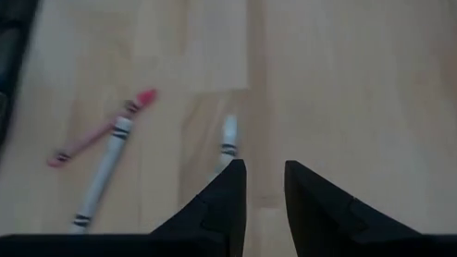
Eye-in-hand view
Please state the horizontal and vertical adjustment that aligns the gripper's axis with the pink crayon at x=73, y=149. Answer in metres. left 0.130 m; down 0.040 m
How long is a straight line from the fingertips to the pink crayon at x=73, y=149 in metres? 0.168 m
